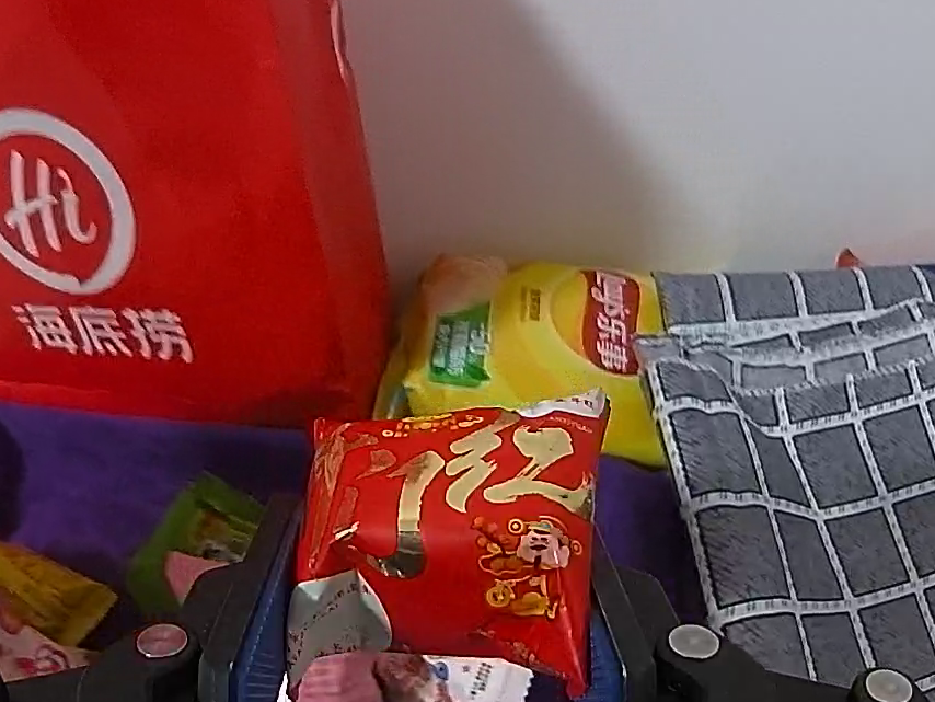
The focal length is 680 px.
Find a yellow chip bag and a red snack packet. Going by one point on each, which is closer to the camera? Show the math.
Yellow chip bag: pixel (58, 601), depth: about 23.9 cm
Red snack packet: pixel (447, 532), depth: about 8.7 cm
Depths: 8.7 < 23.9
Answer: red snack packet
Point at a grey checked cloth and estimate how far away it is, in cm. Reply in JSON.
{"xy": [837, 418], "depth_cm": 26.3}
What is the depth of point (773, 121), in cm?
30.5
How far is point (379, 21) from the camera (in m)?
0.290
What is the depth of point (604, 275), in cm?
33.4
